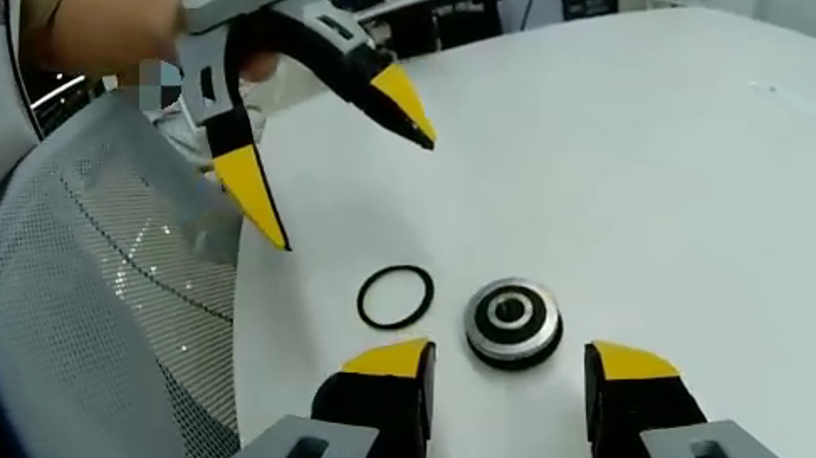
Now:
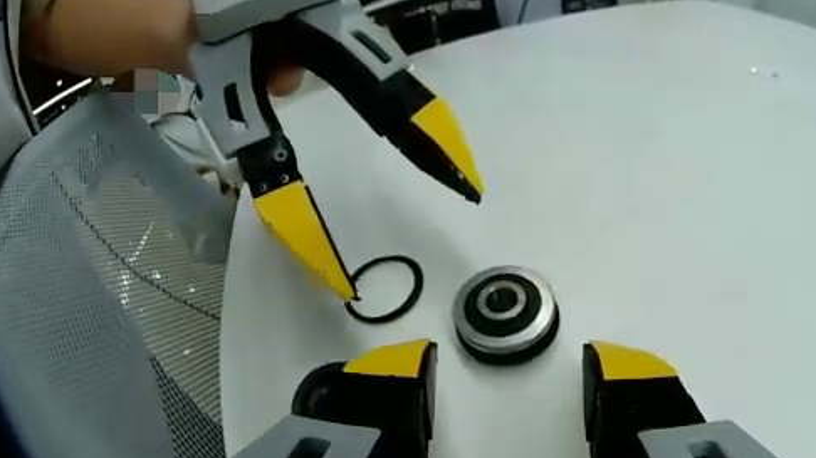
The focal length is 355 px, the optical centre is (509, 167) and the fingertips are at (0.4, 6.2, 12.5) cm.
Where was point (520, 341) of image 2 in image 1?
[526, 349]
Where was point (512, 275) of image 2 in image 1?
[519, 287]
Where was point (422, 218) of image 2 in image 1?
[427, 223]
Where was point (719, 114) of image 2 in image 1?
[717, 128]
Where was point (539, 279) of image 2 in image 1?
[544, 291]
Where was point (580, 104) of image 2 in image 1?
[581, 116]
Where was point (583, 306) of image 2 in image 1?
[584, 315]
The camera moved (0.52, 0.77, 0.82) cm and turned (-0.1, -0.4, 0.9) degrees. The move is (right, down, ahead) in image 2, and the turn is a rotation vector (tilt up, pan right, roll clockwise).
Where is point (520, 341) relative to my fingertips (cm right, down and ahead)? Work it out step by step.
Match in image 1: (526, 349)
Lens distortion: too large to triangulate
Estimated depth ≈ 12.0 cm
Right of the camera ≈ 0.4 cm
Down from the camera ≈ 6.4 cm
Offset = (right, down, depth) - fingertips = (0.4, 6.4, 12.0) - (0.4, 6.2, 12.5) = (0.0, 0.2, -0.5) cm
Between the fingers? yes
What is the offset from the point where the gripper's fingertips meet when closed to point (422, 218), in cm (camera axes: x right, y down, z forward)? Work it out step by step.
Match in image 1: (427, 223)
Lens distortion: small
With the camera's turn undone = (427, 223) rotated by (0.1, 0.4, -0.9) degrees = (431, 224)
Disparity in x = 431 - 422 = 9 px, too small to triangulate
Estimated depth ≈ 21.2 cm
Right of the camera ≈ -5.4 cm
Down from the camera ≈ 3.2 cm
Offset = (right, down, depth) - fingertips = (-5.4, 3.2, 21.2) - (0.4, 6.2, 12.5) = (-5.8, -3.0, 8.7) cm
Between the fingers? no
